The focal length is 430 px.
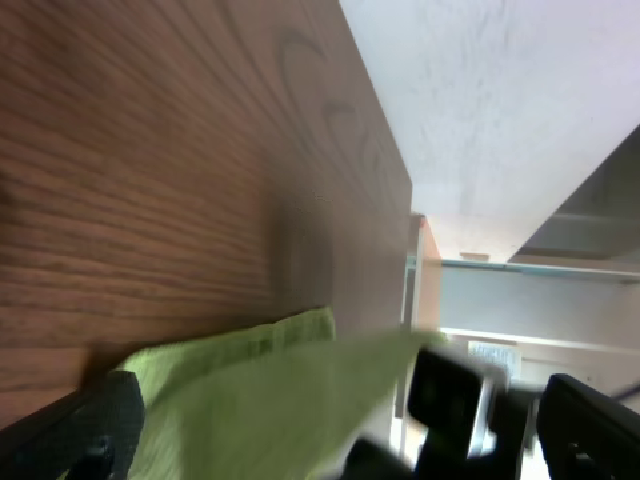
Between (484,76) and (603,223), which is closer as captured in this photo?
(484,76)

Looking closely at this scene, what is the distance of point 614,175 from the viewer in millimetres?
2837

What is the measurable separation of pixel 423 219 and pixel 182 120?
1.310 m

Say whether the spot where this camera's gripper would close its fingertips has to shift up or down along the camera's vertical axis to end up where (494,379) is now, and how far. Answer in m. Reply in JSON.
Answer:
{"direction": "down", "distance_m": 0.030}

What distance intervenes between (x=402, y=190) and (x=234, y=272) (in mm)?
699

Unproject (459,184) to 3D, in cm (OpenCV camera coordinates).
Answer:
(33.5, -13.3, 102.7)

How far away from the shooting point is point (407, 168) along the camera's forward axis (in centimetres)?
96.8

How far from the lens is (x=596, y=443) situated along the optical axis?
0.236 feet

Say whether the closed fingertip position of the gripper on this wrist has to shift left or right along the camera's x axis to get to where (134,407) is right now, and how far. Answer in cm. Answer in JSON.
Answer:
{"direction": "left", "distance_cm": 4.3}

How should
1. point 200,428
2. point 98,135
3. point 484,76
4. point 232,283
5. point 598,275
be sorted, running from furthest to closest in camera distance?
point 598,275 > point 484,76 > point 232,283 > point 200,428 > point 98,135

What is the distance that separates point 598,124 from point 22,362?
2.378 ft

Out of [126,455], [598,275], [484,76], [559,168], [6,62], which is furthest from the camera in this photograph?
[598,275]

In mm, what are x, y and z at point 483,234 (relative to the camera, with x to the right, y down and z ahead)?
(615, -23, 1606)

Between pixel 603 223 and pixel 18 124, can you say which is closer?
pixel 18 124

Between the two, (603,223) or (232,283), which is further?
(603,223)

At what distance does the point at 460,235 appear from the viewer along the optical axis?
1.701 m

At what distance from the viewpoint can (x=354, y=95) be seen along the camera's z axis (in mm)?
474

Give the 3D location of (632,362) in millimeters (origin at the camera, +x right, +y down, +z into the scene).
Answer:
(2140, 835, 2850)

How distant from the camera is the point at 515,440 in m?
0.193

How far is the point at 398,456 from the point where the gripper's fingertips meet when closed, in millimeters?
139

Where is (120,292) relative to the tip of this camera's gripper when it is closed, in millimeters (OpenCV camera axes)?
(-78, -14, 71)

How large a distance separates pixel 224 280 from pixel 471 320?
129.94 inches

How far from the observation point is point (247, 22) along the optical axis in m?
0.240

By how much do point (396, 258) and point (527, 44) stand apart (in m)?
0.498

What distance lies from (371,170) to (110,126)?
0.460m

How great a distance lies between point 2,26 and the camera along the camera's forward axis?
0.118 meters

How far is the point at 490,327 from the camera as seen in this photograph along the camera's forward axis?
3.210m
